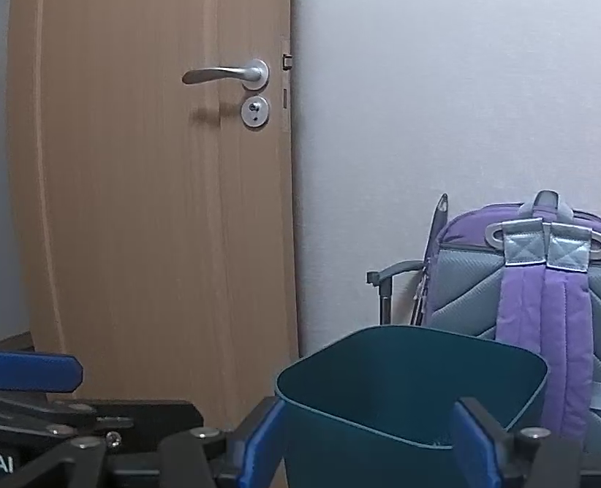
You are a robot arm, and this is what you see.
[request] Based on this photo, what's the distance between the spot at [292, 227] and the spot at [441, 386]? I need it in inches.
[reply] About 18.0 in.
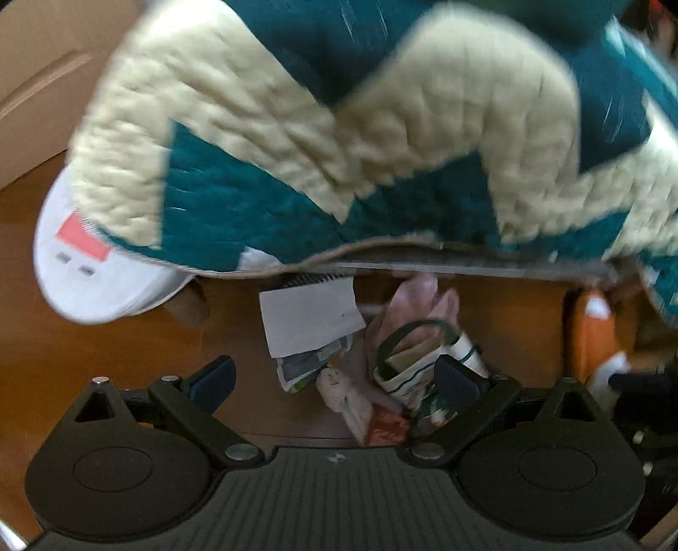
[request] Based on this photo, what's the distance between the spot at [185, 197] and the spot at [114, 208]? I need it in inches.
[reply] About 2.1 in.
